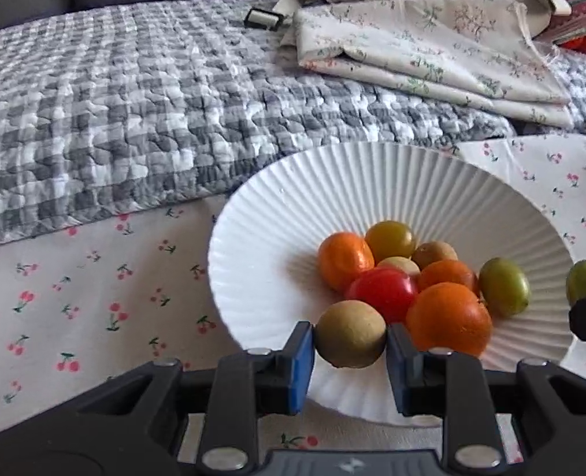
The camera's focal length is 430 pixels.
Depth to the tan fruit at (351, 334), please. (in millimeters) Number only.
135
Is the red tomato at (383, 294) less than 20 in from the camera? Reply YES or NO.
YES.
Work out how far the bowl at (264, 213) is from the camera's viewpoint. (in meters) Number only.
0.266
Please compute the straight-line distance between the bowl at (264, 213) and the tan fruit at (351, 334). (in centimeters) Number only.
14.4
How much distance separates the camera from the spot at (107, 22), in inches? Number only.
21.4
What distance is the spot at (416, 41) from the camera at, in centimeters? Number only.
46.3
